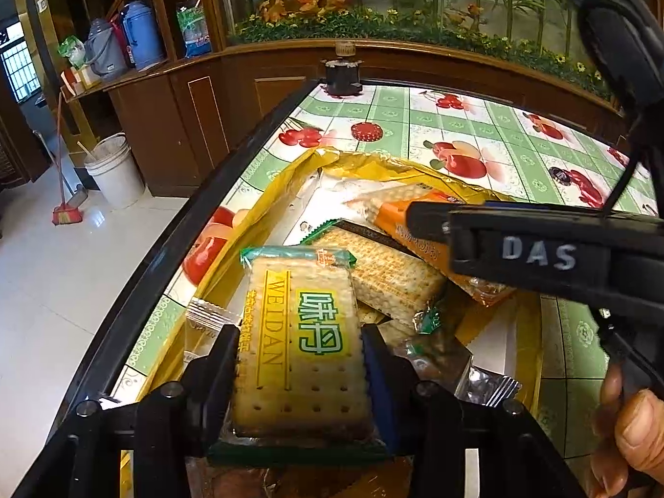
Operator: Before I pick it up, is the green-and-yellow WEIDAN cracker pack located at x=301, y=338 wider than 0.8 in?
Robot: Yes.
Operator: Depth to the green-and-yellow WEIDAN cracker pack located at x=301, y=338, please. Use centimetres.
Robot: 11 cm.
